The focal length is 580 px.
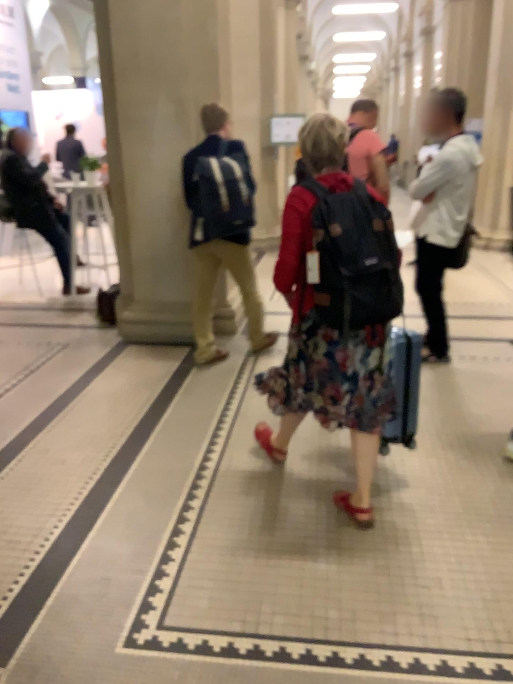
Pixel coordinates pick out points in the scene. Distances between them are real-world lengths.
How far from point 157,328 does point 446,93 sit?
8.55ft

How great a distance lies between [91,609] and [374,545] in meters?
1.05

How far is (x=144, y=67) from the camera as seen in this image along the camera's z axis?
4.01 meters

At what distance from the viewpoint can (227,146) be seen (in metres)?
3.61

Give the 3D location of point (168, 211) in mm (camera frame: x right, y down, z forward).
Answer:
(-669, -967, 4336)

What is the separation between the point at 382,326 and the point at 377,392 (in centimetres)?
34

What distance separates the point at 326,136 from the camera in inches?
83.0

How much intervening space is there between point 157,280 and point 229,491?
232 cm

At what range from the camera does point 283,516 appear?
2.40 meters

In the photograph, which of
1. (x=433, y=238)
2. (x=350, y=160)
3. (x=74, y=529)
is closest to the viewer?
(x=74, y=529)

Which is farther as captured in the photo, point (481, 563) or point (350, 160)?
point (350, 160)

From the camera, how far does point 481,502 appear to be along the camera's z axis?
247cm

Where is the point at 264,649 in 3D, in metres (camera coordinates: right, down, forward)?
(0.02, 0.94, 1.76)

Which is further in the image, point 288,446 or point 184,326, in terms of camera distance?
point 184,326

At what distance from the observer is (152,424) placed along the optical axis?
319 centimetres

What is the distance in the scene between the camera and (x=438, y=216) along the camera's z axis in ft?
12.0

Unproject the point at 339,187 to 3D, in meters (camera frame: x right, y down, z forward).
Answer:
(0.30, -0.56, 2.10)

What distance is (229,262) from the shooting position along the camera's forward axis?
384 cm

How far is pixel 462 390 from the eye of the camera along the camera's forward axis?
357 cm

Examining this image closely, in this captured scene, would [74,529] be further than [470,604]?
Yes

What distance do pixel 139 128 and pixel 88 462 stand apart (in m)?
2.49

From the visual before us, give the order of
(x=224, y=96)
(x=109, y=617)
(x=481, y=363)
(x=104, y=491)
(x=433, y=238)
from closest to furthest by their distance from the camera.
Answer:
1. (x=109, y=617)
2. (x=104, y=491)
3. (x=433, y=238)
4. (x=481, y=363)
5. (x=224, y=96)

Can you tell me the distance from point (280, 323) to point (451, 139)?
1774mm
